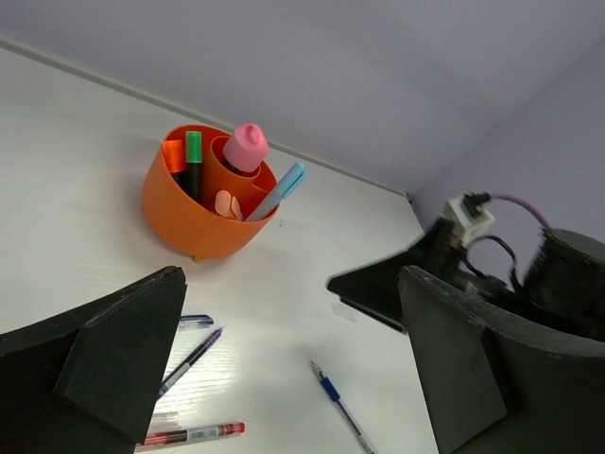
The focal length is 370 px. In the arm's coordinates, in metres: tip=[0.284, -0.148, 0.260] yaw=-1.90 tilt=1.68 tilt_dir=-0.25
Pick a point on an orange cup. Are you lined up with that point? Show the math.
Orange cup: pixel (190, 227)
Going straight down, the gripper lands at: (113, 444)
Error right in the picture ≈ -0.008 m, after correcting for the viewing angle (in raw pixels, the point is right of the landing spot)
Error up in the picture ≈ 0.195 m
Picture right, in the arm's axes = (cos(yaw), sin(yaw)) = (cos(-1.90), sin(-1.90)) = (-0.323, -0.946)
Picture up, in the arm's axes = (-sin(yaw), cos(yaw)) = (0.946, -0.323)
Move = error right · picture right + error up · picture up = -0.008 · (-0.323, -0.946) + 0.195 · (0.946, -0.323) = (0.187, -0.055) m
New position = tip + move = (0.284, -0.148) + (0.187, -0.055) = (0.471, -0.203) m
Length of the move = √(0.187² + (-0.055)²) = 0.195 m
Lined up (within 0.02 m)? 0.195 ≥ 0.02, so no
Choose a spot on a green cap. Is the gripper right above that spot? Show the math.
Green cap: pixel (194, 136)
Going straight down, the gripper lands at: (113, 444)
Error right in the picture ≈ -0.046 m, after correcting for the viewing angle (in raw pixels, the point is right of the landing spot)
Error up in the picture ≈ 0.253 m
Picture right, in the arm's axes = (cos(yaw), sin(yaw)) = (cos(-1.90), sin(-1.90)) = (-0.323, -0.946)
Picture up, in the arm's axes = (-sin(yaw), cos(yaw)) = (0.946, -0.323)
Move = error right · picture right + error up · picture up = -0.046 · (-0.323, -0.946) + 0.253 · (0.946, -0.323) = (0.254, -0.038) m
New position = tip + move = (0.284, -0.148) + (0.254, -0.038) = (0.538, -0.186) m
Length of the move = √(0.254² + (-0.038)²) = 0.257 m
Lined up (within 0.02 m)? 0.257 ≥ 0.02, so no
